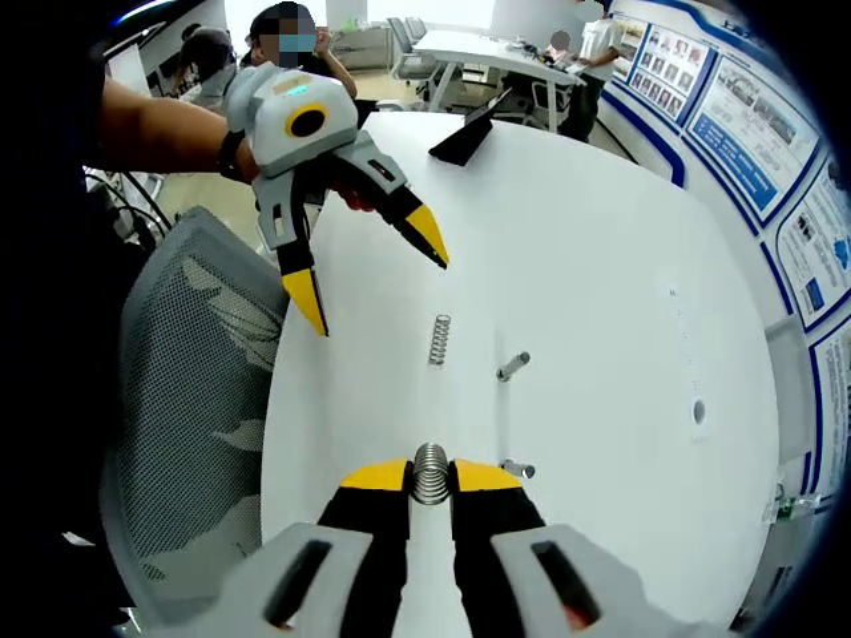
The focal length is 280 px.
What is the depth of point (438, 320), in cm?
29.8
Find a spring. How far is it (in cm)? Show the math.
Position in the image: (442, 322)
Endpoints: (435, 364), (443, 315)
Apparent size = √((443 - 435)² + (364 - 315)²) = 50 px
Physical size ≈ 5.3 cm
Distance = focal length · physical size / apparent size = 280 · 5.3 / 50 = 29.7 cm
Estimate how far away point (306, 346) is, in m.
0.280
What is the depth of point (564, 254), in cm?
35.7
